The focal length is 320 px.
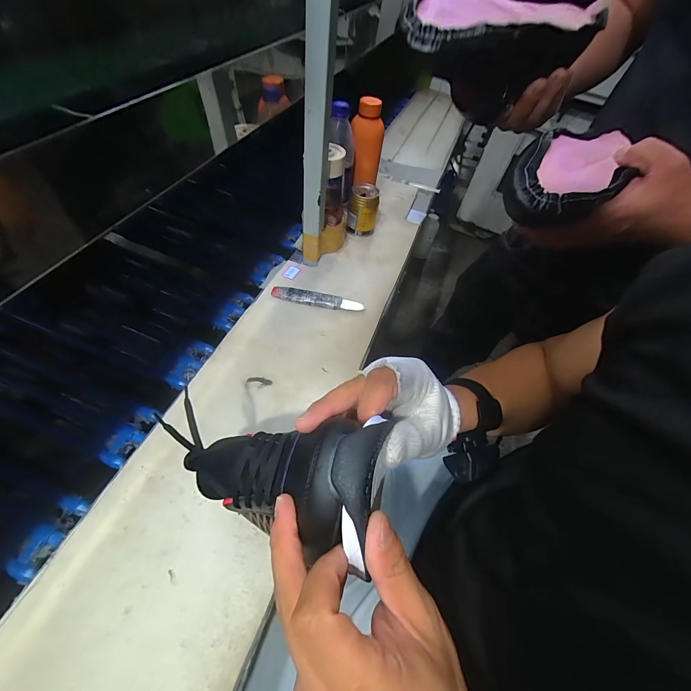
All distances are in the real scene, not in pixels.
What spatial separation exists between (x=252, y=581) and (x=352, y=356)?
0.32 metres

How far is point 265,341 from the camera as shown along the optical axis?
0.53 m

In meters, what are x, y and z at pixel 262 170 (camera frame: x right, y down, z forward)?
(-0.168, -0.352, 0.651)

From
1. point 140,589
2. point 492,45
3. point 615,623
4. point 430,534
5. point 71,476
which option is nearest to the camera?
point 615,623

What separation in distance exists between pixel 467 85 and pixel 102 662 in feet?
2.16

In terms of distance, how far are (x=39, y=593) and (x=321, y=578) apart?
35.9 cm

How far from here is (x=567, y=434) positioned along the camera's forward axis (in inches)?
9.85

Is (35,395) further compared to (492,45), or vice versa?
(35,395)

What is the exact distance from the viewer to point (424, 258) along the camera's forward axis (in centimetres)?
176.6

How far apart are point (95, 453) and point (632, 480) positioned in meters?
0.61

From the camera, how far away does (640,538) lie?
0.18 metres

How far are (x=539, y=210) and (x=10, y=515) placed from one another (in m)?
0.71

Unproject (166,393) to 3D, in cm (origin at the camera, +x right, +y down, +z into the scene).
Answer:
(-29.8, 8.0, 53.7)

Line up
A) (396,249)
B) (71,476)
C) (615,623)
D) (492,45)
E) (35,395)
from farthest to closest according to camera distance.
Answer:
(396,249)
(35,395)
(71,476)
(492,45)
(615,623)

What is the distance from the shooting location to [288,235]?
809 mm

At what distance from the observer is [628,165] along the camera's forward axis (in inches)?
12.76

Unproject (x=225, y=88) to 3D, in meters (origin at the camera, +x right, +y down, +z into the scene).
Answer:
(-0.176, -0.377, 0.473)

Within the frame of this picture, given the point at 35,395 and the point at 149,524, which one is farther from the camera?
the point at 35,395

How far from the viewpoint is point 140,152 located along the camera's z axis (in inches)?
20.52

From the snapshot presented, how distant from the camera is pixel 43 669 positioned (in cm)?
29.5

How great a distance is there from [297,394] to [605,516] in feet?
1.18

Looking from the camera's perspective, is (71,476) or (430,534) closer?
(430,534)

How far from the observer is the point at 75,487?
440 millimetres
